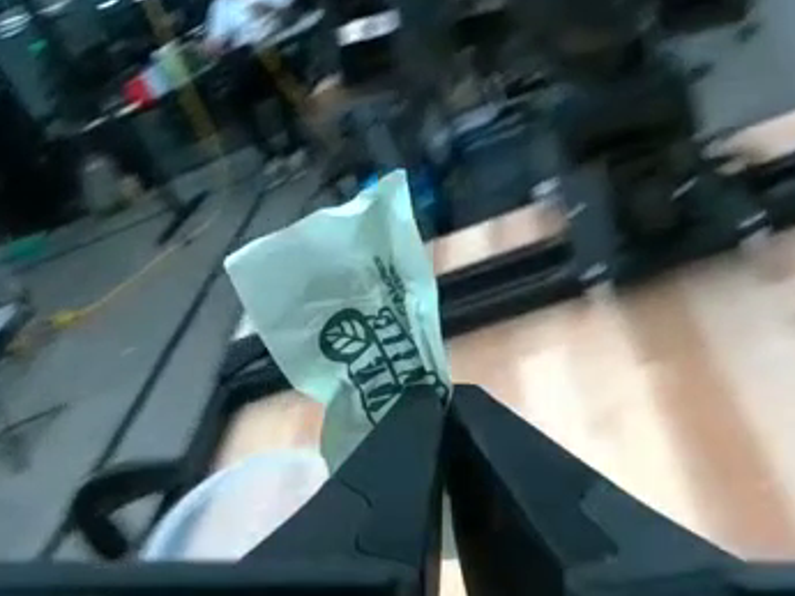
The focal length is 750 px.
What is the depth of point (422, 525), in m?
0.065
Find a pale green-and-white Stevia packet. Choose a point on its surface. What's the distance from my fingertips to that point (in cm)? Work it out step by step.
Where the fingertips would meet: pixel (452, 420), depth ≈ 11.0 cm
Pale green-and-white Stevia packet: pixel (335, 279), depth ≈ 12.5 cm
Forward = object depth − fingertip depth = 12.5 − 11.0 = 1.5 cm
Right of the fingertips ≈ -1.8 cm
Down from the fingertips ≈ -2.1 cm
Straight-line distance = √(forward² + right² + down²) = √(1.5² + (-1.8)² + (-2.1)²) = 3.1 cm
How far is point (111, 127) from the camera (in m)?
4.545
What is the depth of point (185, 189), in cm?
478.2
